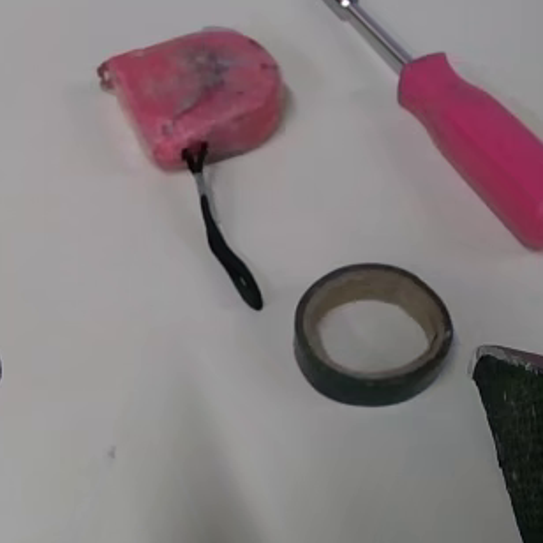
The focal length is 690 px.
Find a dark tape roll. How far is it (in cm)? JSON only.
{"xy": [381, 282], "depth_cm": 19.7}
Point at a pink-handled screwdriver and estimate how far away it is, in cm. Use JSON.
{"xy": [522, 180], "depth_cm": 20.2}
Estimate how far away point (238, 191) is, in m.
0.23
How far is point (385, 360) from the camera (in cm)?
18.5
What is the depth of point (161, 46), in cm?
26.1
